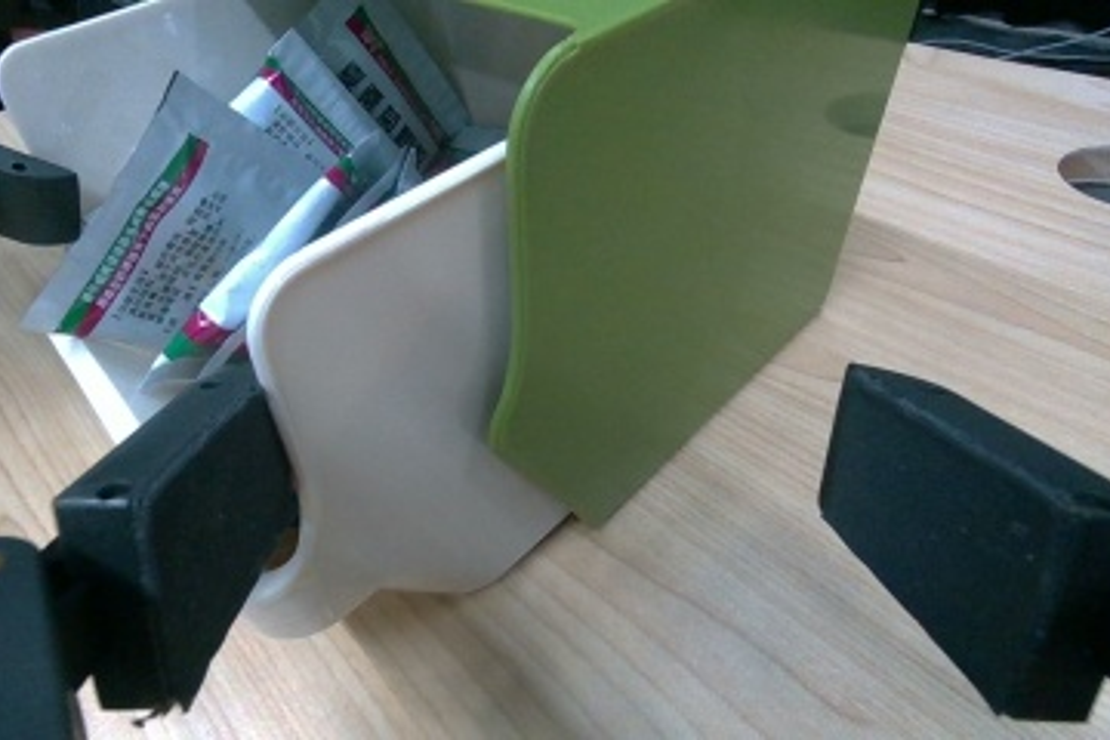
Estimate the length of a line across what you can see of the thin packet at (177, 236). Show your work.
Real size ≈ 6.5 cm
Edge pixels: (111, 341), (249, 122)
Size in pixels = √((249 - 111)² + (341 - 122)²) = 259 px
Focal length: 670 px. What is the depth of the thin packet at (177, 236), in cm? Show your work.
Depth = focal length · real size / size in pixels = 670 · 6.5 / 259 = 16.8 cm
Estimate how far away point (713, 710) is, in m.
0.147
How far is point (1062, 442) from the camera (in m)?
0.183
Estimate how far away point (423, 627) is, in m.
0.168
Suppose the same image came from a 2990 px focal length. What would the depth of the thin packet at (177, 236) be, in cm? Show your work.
Depth = focal length · real size / size in pixels = 2990 · 6.5 / 259 = 75.0 cm
